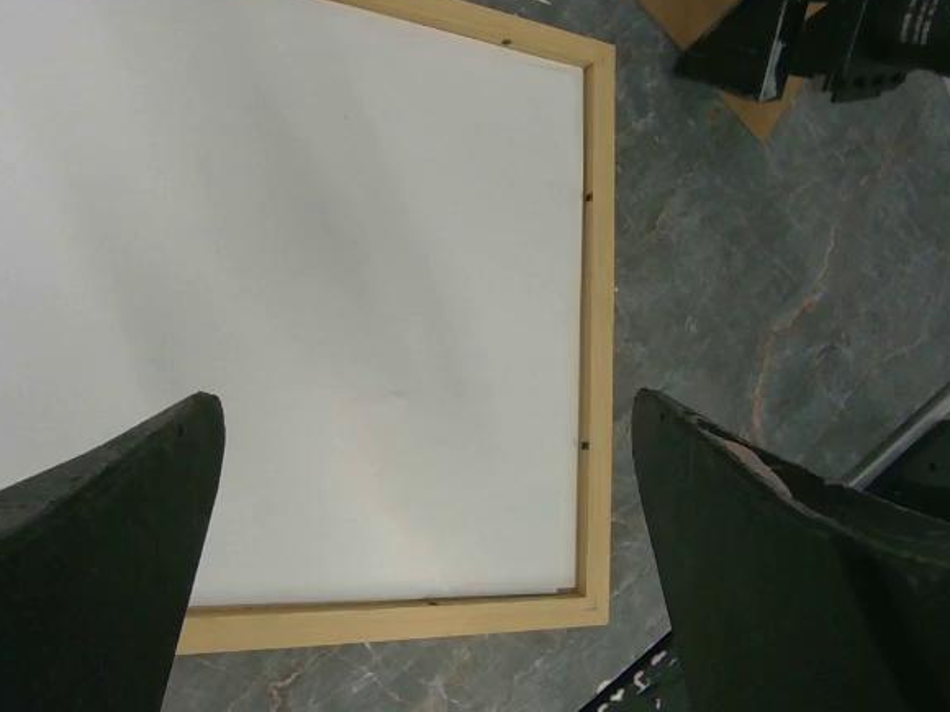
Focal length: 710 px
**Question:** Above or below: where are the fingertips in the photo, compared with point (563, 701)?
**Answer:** above

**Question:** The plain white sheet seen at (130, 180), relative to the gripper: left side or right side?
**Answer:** left

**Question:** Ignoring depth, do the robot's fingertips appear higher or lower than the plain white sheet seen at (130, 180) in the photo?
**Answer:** lower

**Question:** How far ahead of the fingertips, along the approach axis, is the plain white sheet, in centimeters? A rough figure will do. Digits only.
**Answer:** 18

